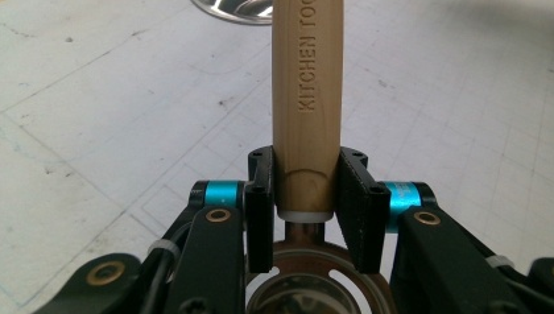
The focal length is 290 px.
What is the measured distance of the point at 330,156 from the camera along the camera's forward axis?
3.30 inches

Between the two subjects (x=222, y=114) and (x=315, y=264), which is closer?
(x=315, y=264)

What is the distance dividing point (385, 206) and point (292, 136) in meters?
0.03

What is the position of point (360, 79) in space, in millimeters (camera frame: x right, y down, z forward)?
(76, -70, 261)

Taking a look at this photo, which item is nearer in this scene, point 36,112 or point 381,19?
point 36,112

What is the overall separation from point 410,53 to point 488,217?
0.18m

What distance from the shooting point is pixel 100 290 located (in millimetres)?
48

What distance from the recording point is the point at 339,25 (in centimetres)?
8.5

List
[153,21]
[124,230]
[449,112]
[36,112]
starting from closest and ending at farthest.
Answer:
[124,230], [36,112], [449,112], [153,21]

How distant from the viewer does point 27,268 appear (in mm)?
150

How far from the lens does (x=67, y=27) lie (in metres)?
0.26

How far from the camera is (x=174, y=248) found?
64mm

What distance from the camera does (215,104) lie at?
0.23 metres

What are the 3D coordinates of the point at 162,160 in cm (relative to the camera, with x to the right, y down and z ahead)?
(-7.7, 0.2, 19.4)

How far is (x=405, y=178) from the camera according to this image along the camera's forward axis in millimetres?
206

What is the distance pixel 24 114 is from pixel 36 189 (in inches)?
2.64

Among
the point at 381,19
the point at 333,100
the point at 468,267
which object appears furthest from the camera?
the point at 381,19

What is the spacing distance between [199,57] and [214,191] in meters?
0.21

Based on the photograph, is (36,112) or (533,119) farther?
(533,119)

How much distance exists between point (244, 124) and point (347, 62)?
0.410ft

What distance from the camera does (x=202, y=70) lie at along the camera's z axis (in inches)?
9.69

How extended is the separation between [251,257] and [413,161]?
0.593 feet

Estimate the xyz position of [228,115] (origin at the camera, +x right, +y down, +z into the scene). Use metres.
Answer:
(-0.037, -0.032, 0.221)
